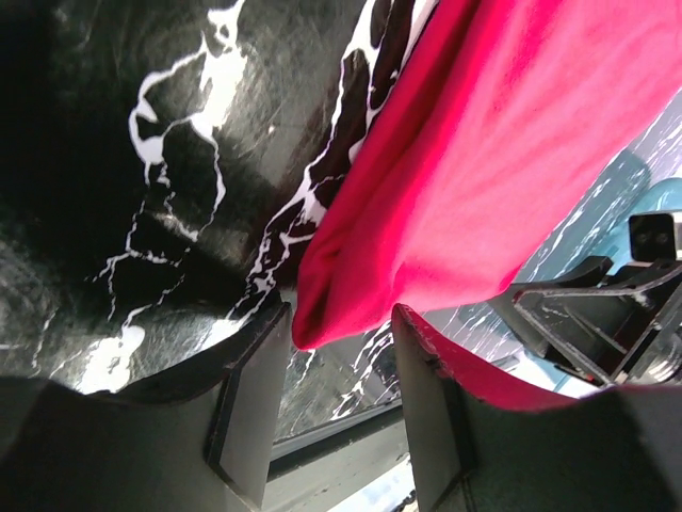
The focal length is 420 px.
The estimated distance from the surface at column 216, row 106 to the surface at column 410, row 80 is 5.7 cm.
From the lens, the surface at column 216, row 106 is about 8.8 cm away.
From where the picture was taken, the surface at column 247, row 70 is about 8.8 cm away.
